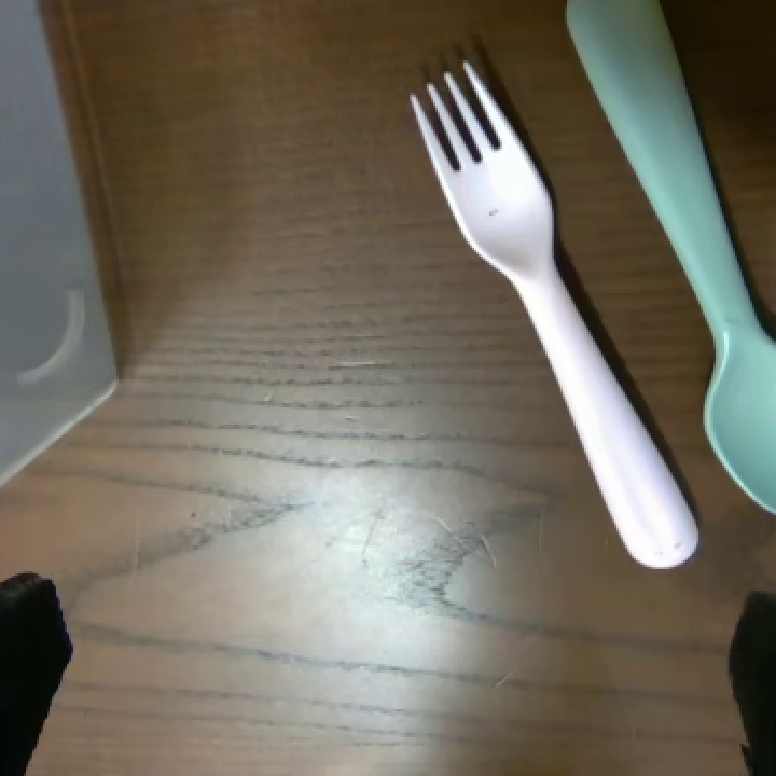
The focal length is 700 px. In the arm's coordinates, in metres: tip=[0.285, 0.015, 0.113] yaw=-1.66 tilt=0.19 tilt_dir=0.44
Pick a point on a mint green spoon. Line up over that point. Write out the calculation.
Mint green spoon: at (770, 423)
Going straight down, the gripper lands at: (429, 389)
Gap right in the image ≈ 0.098 m
Gap up in the image ≈ -0.004 m
Image right, in the arm's axes = (cos(yaw), sin(yaw)) = (cos(-1.66), sin(-1.66)) = (-0.089, -0.996)
Image up, in the arm's axes = (-sin(yaw), cos(yaw)) = (0.996, -0.089)
Move = gap right × image right + gap up × image up = 0.098 × (-0.089, -0.996) + (-0.004) × (0.996, -0.089) = (-0.013, -0.097) m
Goal = tip + move = (0.285, 0.015) + (-0.013, -0.097) = (0.272, -0.082) m
Distance to move = √((-0.013)² + (-0.097)²) = 0.098 m
Lined up already (within 0.02 m)? 0.098 ≥ 0.02, so no
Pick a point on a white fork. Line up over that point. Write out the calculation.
White fork: at (492, 186)
Going straight down, the gripper lands at: (429, 389)
Gap right in the image ≈ 0.017 m
Gap up in the image ≈ 0.061 m
Image right, in the arm's axes = (cos(yaw), sin(yaw)) = (cos(-1.66), sin(-1.66)) = (-0.089, -0.996)
Image up, in the arm's axes = (-sin(yaw), cos(yaw)) = (0.996, -0.089)
Move = gap right × image right + gap up × image up = 0.017 × (-0.089, -0.996) + 0.061 × (0.996, -0.089) = (0.059, -0.022) m
Goal = tip + move = (0.285, 0.015) + (0.059, -0.022) = (0.344, -0.007) m
Distance to move = √(0.059² + (-0.022)²) = 0.063 m
Lined up already (within 0.02 m)? 0.063 ≥ 0.02, so no
